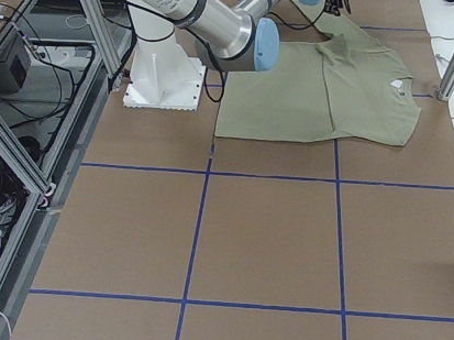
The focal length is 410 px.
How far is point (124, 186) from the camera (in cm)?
122.4
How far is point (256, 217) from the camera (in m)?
1.158
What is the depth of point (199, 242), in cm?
111.6
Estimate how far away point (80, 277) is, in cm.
105.6
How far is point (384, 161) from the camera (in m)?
1.282
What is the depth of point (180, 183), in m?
1.230
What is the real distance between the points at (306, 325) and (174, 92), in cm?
90.7
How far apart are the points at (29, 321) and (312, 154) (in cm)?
90.4
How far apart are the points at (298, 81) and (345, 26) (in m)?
0.417
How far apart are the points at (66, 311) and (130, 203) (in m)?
0.335
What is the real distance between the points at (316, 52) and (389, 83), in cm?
31.4
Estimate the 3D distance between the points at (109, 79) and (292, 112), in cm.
66.4
